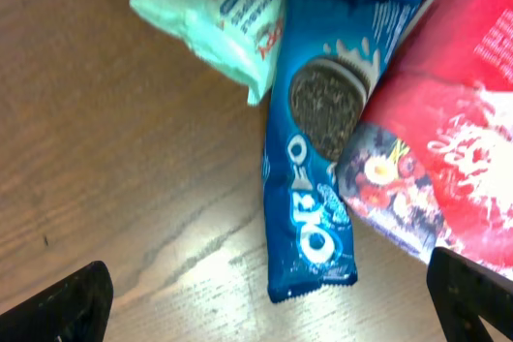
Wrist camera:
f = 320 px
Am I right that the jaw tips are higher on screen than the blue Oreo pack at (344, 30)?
no
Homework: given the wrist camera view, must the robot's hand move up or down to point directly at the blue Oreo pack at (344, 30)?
up
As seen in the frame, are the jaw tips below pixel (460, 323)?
no
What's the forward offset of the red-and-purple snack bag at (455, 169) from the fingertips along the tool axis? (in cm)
about 5.8 cm
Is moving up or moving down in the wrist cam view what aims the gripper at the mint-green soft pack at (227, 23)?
up
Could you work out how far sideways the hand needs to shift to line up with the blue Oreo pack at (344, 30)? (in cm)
3.6 cm right
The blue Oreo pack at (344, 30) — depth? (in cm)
about 13.8 cm
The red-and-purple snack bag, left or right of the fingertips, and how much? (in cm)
8.9 cm right
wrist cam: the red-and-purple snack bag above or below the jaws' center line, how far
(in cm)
1.1 cm up
